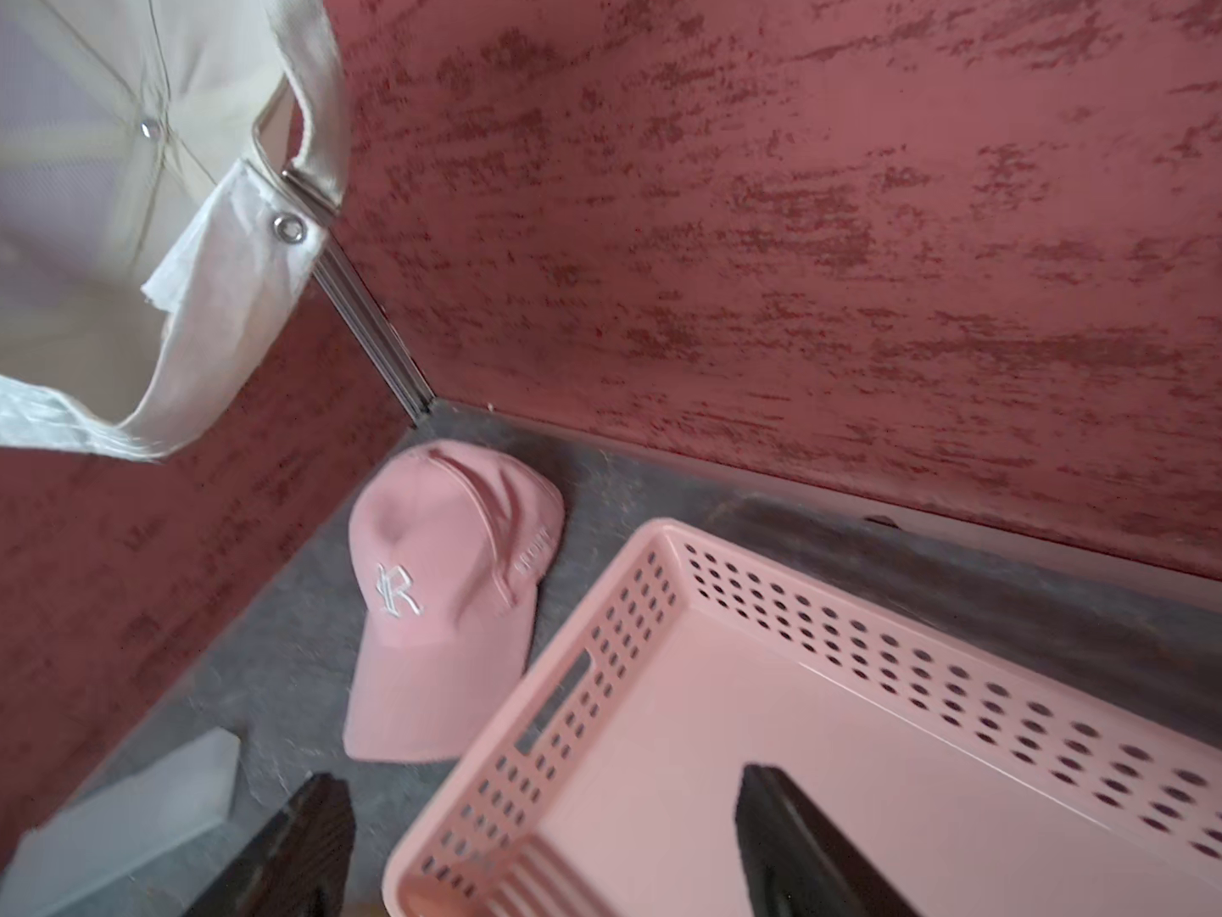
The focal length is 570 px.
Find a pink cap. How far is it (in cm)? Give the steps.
Position in the image: (459, 519)
Edges: (449, 757), (458, 442)
Span in pixels = sqrt((458 - 449)^2 + (757 - 442)^2) = 315 px
Physical span ≈ 23.1 cm
Depth = focal length * physical span / span in pixels = 570 * 23.1 / 315 = 41.8 cm
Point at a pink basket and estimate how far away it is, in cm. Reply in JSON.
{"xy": [1115, 862], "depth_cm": 25.0}
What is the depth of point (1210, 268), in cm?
23.2
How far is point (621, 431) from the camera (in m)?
0.59
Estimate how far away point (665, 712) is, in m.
0.37
